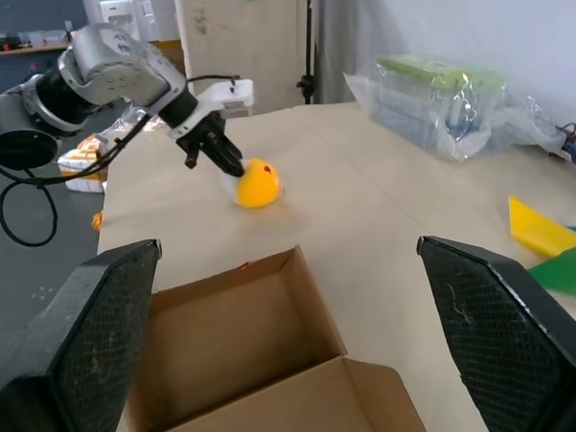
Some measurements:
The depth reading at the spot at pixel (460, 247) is 86 millimetres.
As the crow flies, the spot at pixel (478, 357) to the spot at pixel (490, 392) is 6 millimetres.
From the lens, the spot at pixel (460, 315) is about 83 millimetres away.
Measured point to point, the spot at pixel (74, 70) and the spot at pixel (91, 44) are 30 millimetres apart.
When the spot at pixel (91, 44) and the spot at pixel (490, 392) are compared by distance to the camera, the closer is the spot at pixel (490, 392).
